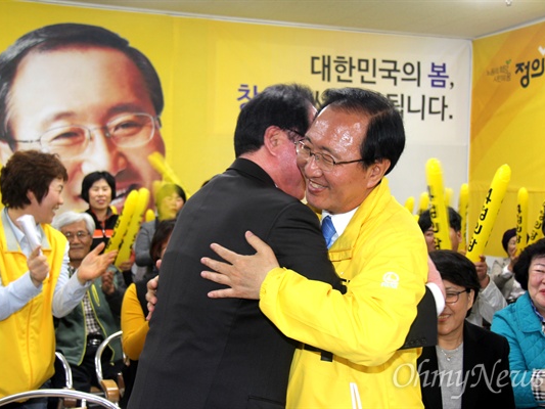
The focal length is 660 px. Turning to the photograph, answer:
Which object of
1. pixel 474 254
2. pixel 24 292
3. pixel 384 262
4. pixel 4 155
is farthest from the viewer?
pixel 4 155

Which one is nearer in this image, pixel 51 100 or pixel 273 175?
pixel 273 175

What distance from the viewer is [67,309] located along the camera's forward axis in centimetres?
274

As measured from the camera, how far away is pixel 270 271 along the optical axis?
1307mm

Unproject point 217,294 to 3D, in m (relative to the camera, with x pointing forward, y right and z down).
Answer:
(1.34, -0.11, 0.18)

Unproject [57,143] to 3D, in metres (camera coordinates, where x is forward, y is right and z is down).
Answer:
(5.52, -1.80, -0.51)

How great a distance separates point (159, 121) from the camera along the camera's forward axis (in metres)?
5.86

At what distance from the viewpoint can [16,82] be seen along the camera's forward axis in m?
5.39

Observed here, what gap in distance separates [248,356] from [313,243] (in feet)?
0.87

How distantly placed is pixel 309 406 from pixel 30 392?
1203 mm

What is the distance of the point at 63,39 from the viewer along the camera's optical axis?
18.1 ft

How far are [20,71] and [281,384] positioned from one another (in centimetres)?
474

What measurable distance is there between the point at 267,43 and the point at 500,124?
237 cm

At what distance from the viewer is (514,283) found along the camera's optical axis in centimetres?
412

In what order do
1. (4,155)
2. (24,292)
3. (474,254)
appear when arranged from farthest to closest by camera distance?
(4,155) > (474,254) > (24,292)

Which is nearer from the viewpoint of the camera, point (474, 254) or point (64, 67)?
point (474, 254)

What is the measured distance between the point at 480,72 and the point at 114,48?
362 centimetres

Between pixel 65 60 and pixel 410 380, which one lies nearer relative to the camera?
pixel 410 380

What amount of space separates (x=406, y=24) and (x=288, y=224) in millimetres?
5338

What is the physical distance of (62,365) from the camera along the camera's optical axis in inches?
123

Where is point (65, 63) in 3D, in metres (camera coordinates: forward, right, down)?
(5.55, -1.74, -1.18)

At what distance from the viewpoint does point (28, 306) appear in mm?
2566

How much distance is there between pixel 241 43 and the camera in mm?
6097
